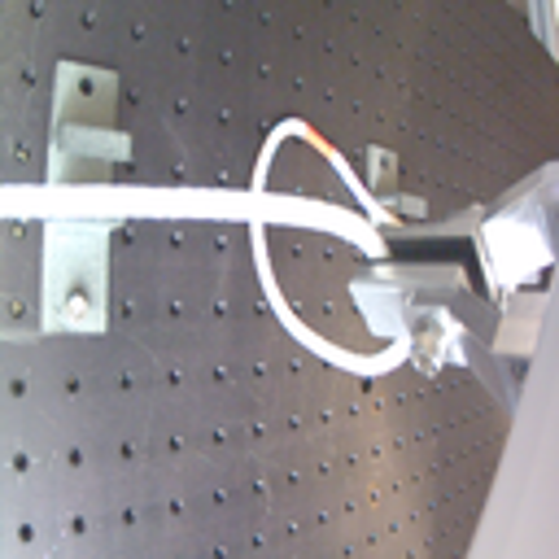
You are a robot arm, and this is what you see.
Please estimate how far the surface at x=137, y=106 lies from the surface at x=216, y=246.
Options: 9 cm | 5 cm | 7 cm
7 cm
the depth at the surface at x=50, y=482?
Options: 8 cm | 18 cm
18 cm
Can you tell if the surface at x=216, y=246 is more than 9 cm away from the camera?
Options: Yes | No
Yes
i need the depth for the surface at x=137, y=106
Options: 42 cm | 10 cm | 85 cm | 20 cm
20 cm
How far off is the surface at x=412, y=111 from the surface at x=425, y=198?
Options: 2 cm | 8 cm | 5 cm | 3 cm
5 cm
